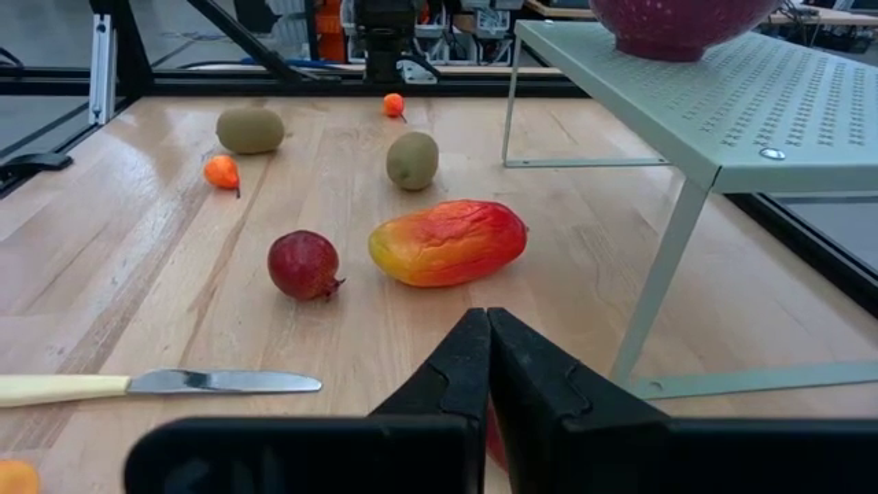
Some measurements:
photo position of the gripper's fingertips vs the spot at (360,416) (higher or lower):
higher
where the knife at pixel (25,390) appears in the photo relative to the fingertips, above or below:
below
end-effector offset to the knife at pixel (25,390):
left 24.4cm, down 10.5cm and forward 10.5cm
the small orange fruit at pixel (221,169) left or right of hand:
left
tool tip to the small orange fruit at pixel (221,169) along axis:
34.2cm
